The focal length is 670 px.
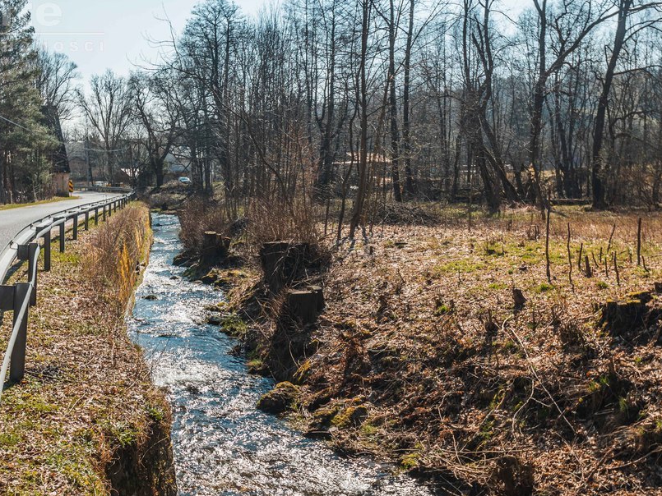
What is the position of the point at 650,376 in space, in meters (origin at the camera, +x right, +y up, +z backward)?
(3.06, -1.24, -6.47)

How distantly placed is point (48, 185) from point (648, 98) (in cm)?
4147

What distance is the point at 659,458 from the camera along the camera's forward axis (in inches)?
223

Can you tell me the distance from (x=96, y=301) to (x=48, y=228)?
2.00 meters

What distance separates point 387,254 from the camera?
13.9 metres

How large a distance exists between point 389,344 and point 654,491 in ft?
14.4

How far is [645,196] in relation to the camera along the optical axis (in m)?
27.3

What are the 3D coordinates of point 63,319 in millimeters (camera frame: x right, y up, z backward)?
(-3036, -817, -7572)

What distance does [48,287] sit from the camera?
30.1 ft

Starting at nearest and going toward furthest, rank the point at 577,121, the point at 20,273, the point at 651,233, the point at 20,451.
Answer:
the point at 20,451, the point at 20,273, the point at 651,233, the point at 577,121

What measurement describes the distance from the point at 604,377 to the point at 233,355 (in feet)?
20.8

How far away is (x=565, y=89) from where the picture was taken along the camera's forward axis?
159 ft

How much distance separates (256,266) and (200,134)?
32.6 metres

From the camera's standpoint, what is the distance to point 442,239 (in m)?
15.3

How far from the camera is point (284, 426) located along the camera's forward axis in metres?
8.20

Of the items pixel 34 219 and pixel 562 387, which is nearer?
pixel 562 387

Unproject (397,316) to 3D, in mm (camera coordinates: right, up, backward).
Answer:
(1011, -1044, -10201)

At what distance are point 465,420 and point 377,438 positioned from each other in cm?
103

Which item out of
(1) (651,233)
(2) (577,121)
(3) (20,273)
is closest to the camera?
(3) (20,273)

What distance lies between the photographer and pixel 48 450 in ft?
14.2

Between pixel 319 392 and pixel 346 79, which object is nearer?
pixel 319 392

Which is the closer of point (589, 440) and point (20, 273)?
point (589, 440)

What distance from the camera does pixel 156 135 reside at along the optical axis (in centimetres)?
6749
